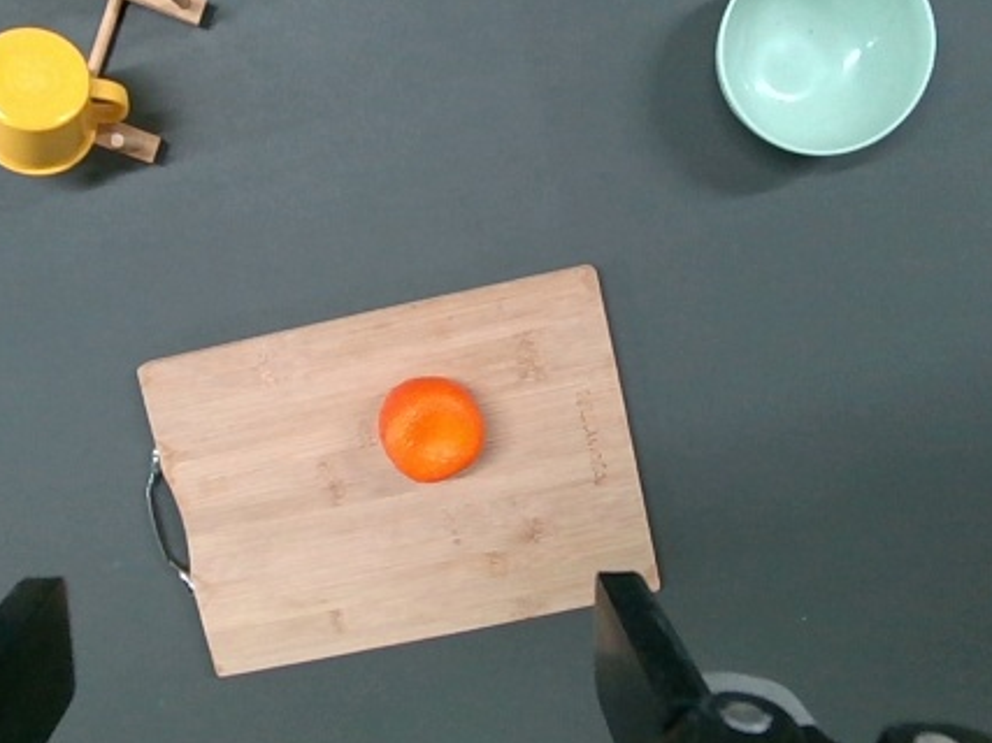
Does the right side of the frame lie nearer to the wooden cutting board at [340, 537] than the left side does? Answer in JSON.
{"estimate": "no"}
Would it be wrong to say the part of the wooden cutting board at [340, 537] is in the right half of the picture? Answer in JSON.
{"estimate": "yes"}
